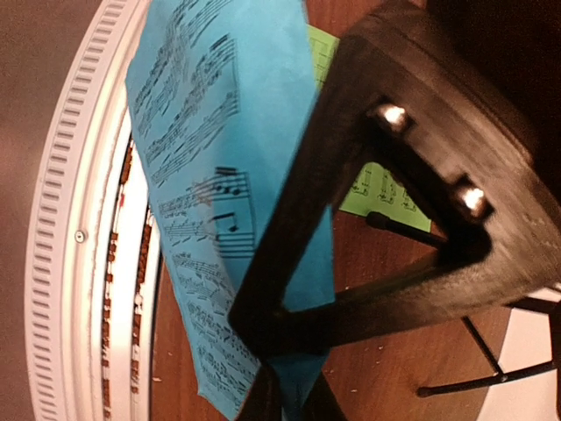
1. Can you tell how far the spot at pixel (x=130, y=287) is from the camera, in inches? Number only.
9.3
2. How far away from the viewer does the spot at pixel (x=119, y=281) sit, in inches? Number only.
9.1
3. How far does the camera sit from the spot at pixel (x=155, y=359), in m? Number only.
0.242
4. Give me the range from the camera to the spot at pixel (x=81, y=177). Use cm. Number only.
21.8
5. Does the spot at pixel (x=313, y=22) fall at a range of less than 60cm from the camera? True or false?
true
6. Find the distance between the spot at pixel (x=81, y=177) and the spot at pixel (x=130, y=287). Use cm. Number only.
10.6
